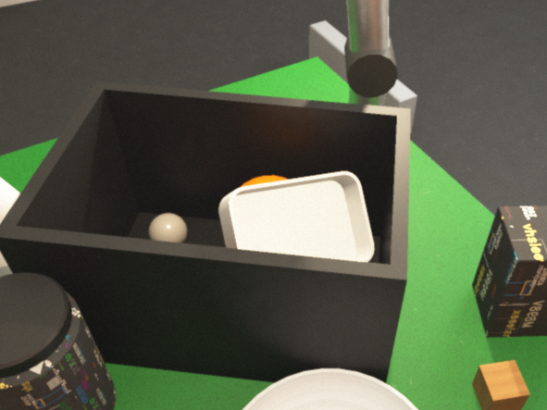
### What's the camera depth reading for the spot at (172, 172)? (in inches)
25.2 inches from the camera.

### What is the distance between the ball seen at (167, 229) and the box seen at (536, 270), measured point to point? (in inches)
roughly 14.2 inches

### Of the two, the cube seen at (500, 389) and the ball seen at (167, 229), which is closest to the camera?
Should be the cube.

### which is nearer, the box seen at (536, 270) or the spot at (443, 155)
The box seen at (536, 270) is in front.

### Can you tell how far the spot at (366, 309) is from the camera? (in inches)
About 17.2 inches from the camera.

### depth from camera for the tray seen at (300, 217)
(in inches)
Approximately 20.9 inches.

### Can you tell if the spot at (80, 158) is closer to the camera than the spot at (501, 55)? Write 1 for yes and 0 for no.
1

